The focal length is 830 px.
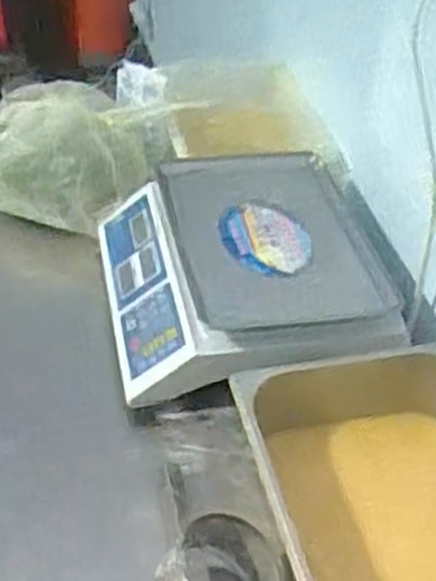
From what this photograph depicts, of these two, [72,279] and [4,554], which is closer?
[4,554]

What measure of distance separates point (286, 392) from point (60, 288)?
16.32 inches

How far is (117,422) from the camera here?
0.936 metres

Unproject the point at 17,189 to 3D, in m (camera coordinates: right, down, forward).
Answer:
(-0.270, -0.136, 1.121)

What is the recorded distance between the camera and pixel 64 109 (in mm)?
1170

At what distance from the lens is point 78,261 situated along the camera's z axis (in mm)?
1162

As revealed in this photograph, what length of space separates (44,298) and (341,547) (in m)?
0.526

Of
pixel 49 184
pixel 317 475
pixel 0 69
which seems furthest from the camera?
pixel 0 69

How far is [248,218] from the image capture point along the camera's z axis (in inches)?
40.62

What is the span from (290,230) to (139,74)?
14.66 inches

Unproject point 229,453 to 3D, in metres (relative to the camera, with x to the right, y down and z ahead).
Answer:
(0.012, 0.179, 0.912)

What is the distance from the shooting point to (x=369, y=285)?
1.004 meters

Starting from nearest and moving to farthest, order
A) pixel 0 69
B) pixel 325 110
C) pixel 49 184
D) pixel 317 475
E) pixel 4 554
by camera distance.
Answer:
1. pixel 4 554
2. pixel 317 475
3. pixel 49 184
4. pixel 325 110
5. pixel 0 69

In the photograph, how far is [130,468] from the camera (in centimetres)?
88.9

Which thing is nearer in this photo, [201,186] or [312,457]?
[312,457]

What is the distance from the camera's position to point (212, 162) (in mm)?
1121

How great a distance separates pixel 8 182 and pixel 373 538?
65.3 centimetres

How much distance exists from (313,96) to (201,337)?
1.636 ft

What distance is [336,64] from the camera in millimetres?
1164

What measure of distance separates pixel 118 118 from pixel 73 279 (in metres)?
0.239

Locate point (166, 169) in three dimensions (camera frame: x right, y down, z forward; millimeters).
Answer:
(-69, -164, 1113)

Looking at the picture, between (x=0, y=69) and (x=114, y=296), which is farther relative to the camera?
(x=0, y=69)

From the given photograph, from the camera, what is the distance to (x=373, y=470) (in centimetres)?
87.1
